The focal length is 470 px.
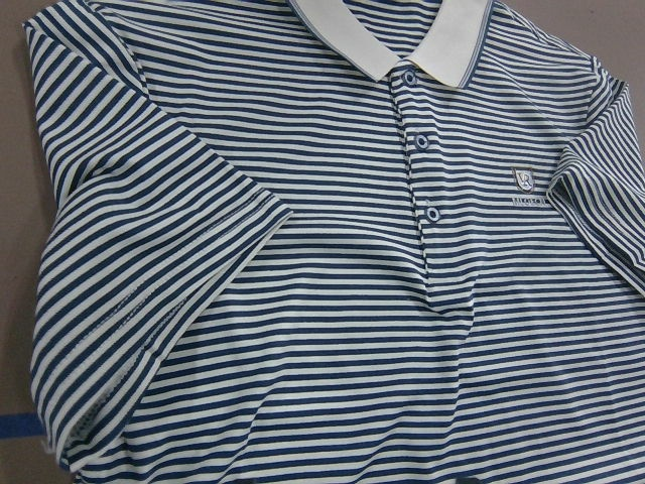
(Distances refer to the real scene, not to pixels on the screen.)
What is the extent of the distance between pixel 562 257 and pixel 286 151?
8.66 inches

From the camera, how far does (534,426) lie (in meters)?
0.302

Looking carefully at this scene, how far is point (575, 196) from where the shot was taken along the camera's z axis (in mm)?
357

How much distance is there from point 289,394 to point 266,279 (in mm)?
62

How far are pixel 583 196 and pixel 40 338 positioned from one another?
14.43 inches

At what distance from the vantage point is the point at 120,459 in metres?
0.212

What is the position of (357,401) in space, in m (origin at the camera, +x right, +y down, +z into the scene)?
(0.019, 0.087, 0.260)

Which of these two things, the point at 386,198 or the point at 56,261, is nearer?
the point at 56,261

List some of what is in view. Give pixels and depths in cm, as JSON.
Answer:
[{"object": "small chest logo", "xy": [527, 180], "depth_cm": 35.7}]

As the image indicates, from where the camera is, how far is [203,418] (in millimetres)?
230

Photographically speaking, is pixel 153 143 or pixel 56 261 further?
pixel 153 143

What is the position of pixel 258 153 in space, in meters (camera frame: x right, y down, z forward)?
(-0.038, -0.054, 0.276)

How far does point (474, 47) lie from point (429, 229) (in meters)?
0.156

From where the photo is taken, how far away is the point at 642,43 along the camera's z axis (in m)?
0.467

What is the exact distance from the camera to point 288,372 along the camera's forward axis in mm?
250

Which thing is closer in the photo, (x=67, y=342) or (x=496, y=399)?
(x=67, y=342)

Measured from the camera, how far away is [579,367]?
1.074 feet

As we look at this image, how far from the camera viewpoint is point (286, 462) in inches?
9.43
